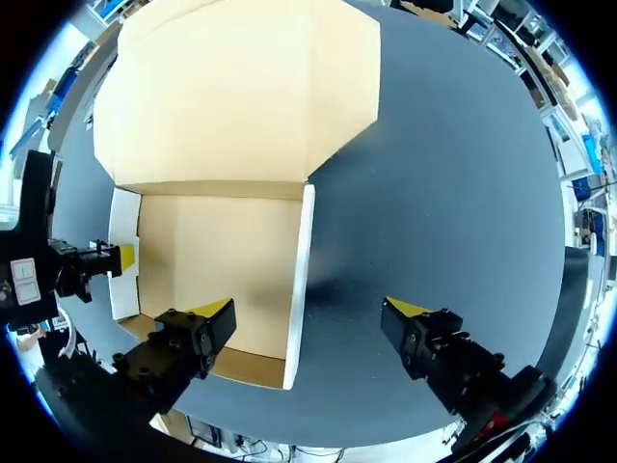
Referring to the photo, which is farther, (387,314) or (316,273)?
(316,273)

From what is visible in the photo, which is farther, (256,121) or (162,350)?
(256,121)

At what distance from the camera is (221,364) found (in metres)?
0.127

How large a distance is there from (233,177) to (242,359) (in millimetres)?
142

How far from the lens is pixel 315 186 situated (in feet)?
0.512

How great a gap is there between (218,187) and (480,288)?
0.251 m

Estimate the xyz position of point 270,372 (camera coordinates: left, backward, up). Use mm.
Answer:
(31, -127, -108)

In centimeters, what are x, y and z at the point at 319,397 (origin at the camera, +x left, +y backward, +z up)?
(-0.8, -14.5, -15.6)

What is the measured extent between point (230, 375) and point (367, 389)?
0.123m

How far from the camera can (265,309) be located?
0.491 feet

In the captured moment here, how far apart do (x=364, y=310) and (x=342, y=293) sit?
23 mm

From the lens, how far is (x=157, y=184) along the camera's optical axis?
12.5 cm

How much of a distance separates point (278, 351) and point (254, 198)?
127 mm

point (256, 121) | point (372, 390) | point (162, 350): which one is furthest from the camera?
point (372, 390)

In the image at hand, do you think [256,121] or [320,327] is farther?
[320,327]

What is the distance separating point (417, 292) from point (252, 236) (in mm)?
143

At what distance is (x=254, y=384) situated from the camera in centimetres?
11.1

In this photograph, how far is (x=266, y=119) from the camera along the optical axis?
3.52 inches

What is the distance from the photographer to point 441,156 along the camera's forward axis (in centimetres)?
15.3

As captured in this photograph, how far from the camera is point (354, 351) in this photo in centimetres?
14.7

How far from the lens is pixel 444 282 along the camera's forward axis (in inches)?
5.78

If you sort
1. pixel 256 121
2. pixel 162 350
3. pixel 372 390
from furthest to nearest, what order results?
1. pixel 372 390
2. pixel 256 121
3. pixel 162 350

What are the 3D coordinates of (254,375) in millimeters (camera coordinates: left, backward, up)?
(42, -121, -108)
